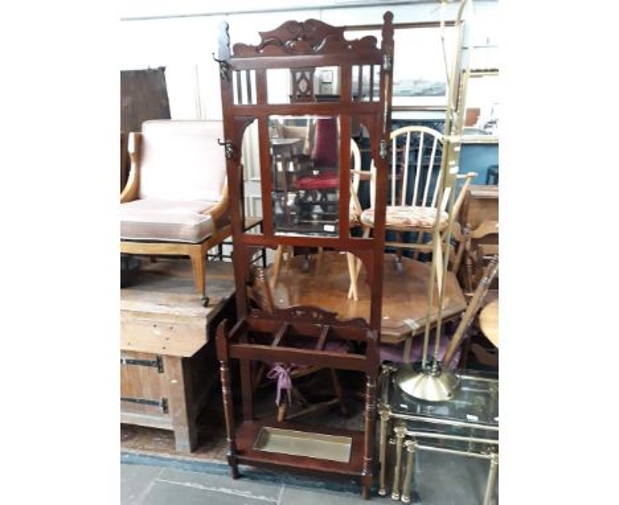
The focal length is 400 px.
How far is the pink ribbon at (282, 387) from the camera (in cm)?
160.1
